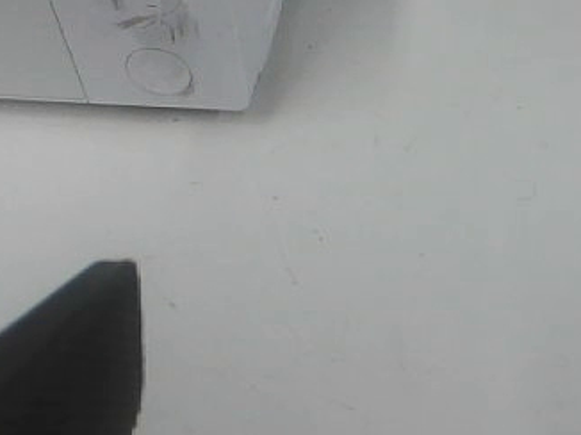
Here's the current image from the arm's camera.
How far forward, along the gripper's axis, is the round button near (155, 70) from the tips of the jaws (mm)? A rough figure will do. Spell it out.
Three hundred fifty-eight millimetres

Which way to the round button near (155, 70) from the tool tip, left or right?
Left

